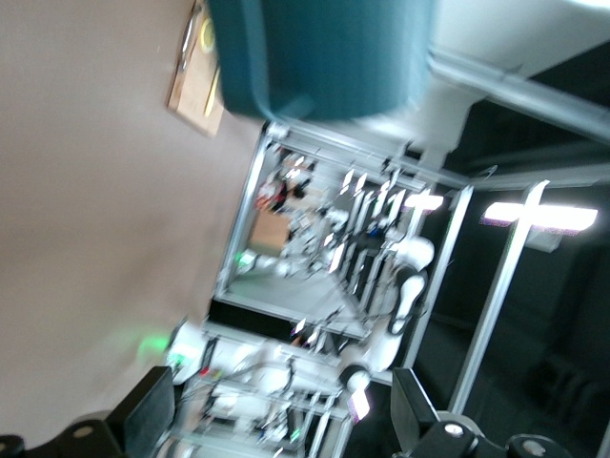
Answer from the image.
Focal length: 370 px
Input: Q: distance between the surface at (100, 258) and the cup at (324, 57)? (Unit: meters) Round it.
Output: 0.53 meters
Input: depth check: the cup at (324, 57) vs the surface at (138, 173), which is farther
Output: the surface at (138, 173)
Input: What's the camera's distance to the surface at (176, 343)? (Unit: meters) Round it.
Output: 1.24 meters
